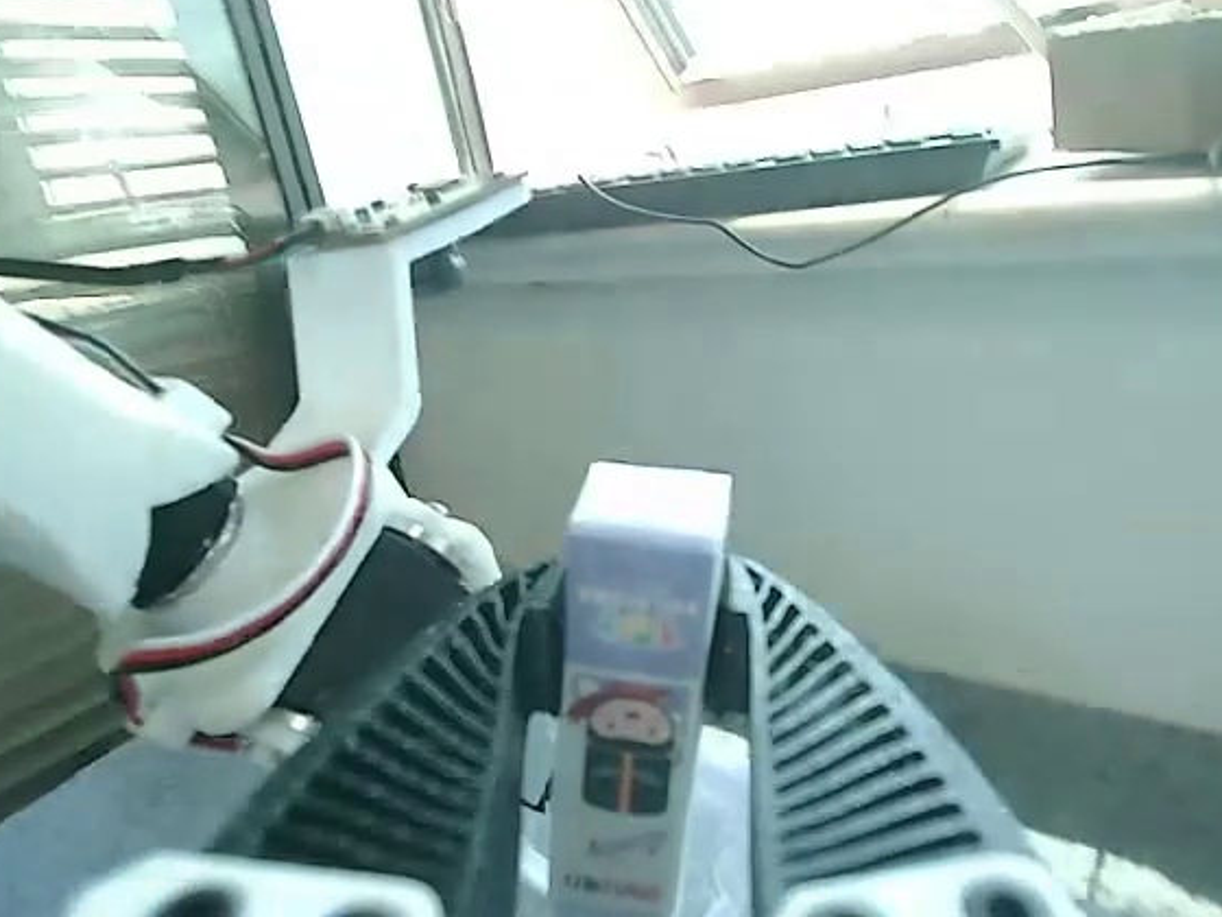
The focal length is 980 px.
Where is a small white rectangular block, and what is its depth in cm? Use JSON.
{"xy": [640, 677], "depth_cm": 11.5}
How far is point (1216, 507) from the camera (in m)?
0.444
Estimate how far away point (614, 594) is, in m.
0.112
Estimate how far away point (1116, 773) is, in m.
0.465
